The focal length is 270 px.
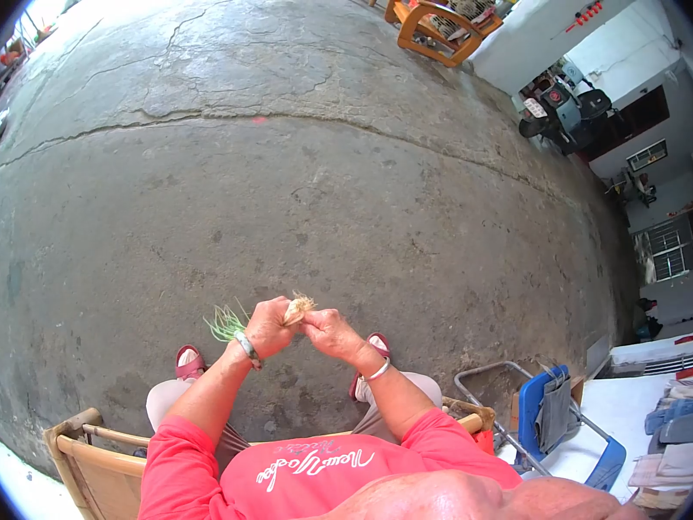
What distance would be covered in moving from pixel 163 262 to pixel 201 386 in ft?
2.000

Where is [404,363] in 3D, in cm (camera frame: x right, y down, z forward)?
(21.4, 38.5, 93.1)

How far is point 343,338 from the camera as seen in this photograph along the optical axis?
409mm

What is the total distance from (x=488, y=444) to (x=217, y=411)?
0.780 m

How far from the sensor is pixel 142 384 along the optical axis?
61.2 cm

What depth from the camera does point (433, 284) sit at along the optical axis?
1.065m

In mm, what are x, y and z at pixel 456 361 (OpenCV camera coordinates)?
(473, 436, 1022)

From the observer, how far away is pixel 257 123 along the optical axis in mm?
992

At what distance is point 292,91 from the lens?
3.608 feet

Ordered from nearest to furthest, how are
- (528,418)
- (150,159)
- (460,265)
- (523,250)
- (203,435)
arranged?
(203,435) → (528,418) → (150,159) → (460,265) → (523,250)

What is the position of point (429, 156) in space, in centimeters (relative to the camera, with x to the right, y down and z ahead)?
(43.2, -54.2, 128.1)

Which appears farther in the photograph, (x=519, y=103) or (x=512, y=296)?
(x=519, y=103)

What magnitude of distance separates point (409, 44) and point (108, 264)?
2383 millimetres

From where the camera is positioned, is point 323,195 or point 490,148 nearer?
point 323,195

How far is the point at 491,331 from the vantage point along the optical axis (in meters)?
1.117

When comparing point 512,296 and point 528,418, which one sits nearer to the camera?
point 528,418

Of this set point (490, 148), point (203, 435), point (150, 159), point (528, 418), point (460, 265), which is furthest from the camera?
point (490, 148)

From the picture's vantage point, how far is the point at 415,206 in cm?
114.3

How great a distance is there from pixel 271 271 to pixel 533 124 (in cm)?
233.9

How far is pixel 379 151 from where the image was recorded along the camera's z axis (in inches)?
45.88

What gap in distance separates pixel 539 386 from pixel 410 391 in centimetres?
66.2

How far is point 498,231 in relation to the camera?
4.269ft

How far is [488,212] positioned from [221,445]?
1.508 meters
